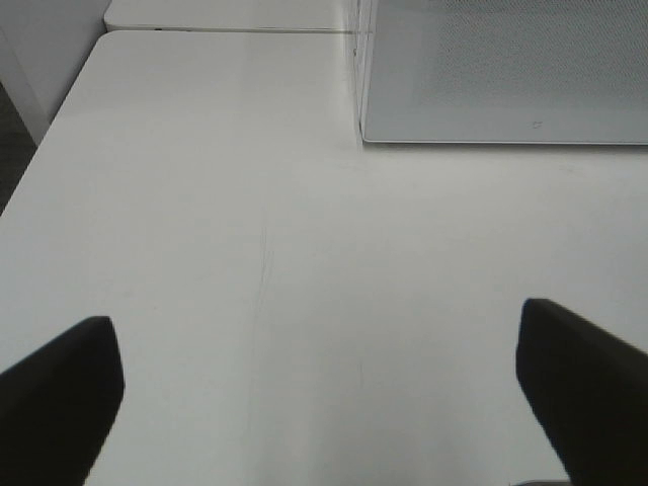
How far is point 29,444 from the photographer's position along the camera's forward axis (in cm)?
8.6

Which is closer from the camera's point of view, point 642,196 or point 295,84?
point 642,196

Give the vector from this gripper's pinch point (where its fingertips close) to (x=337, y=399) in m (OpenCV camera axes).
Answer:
(0.011, 0.095, 0.236)

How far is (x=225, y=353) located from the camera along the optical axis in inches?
14.94

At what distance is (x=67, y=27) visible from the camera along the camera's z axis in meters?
0.629

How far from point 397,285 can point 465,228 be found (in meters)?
0.094

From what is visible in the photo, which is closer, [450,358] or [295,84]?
[450,358]

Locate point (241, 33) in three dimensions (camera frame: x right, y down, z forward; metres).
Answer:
(-0.115, -0.267, 0.716)

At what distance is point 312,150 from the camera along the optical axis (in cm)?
54.6

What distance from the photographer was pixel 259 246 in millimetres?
452

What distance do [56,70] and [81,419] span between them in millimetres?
609

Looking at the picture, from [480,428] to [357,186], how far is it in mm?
251

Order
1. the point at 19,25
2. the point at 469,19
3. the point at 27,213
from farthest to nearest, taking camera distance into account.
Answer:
the point at 19,25 > the point at 27,213 > the point at 469,19

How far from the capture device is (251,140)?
55.6 cm

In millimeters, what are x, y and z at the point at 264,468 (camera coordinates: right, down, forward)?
(-37, 160, 325)

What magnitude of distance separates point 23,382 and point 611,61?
0.521 metres

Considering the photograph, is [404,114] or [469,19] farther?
[404,114]

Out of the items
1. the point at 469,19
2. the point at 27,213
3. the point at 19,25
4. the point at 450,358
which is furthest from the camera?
the point at 19,25

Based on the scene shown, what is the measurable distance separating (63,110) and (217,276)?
318 mm

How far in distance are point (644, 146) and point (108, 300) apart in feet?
1.831

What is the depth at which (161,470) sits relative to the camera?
32.4cm

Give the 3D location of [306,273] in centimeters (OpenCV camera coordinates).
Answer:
(-1.4, 4.6, 43.2)

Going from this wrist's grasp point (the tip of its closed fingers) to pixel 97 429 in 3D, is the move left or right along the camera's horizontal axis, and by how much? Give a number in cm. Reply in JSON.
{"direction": "left", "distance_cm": 4.8}

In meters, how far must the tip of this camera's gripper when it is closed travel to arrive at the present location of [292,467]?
0.243

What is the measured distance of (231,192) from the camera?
499mm

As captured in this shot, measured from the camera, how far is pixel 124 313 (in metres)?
0.403

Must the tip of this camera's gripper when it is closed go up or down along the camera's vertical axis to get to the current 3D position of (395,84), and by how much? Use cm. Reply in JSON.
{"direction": "up", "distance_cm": 16.0}
